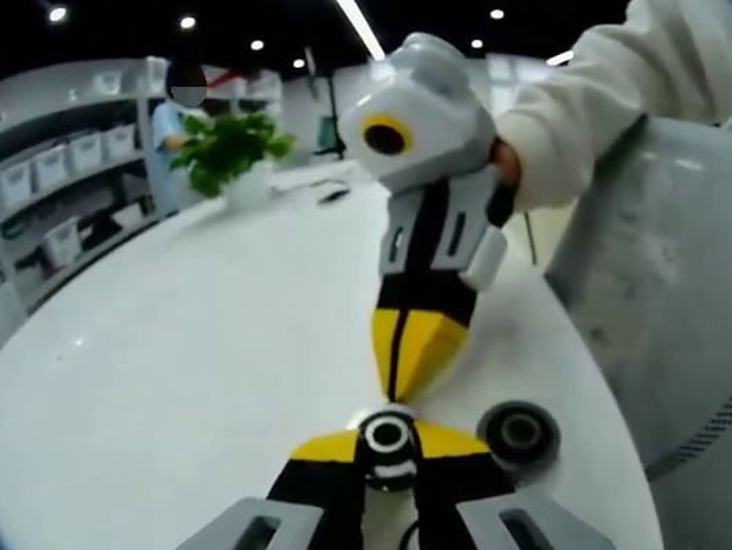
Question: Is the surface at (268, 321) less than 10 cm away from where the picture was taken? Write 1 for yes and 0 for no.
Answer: 0

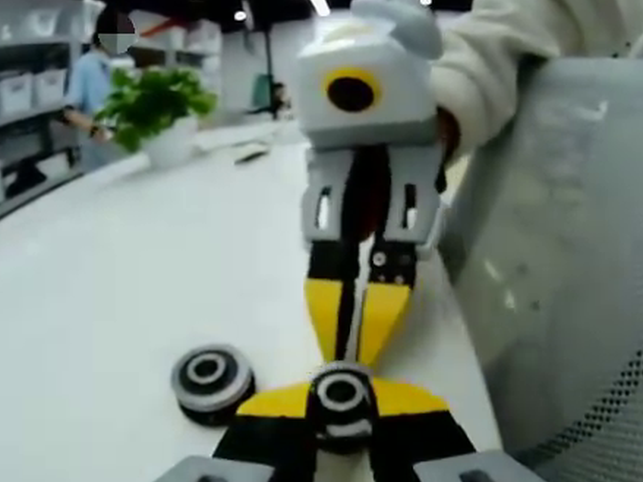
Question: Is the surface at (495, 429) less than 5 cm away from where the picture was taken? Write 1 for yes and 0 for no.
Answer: 0

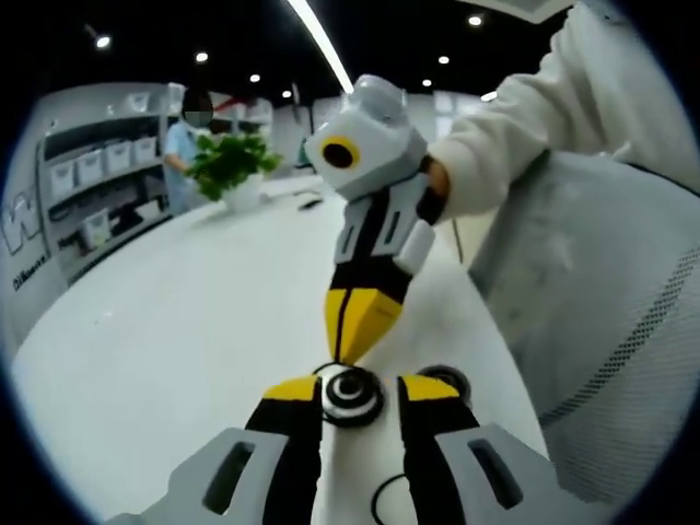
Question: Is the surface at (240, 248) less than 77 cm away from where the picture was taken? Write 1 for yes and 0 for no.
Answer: 1

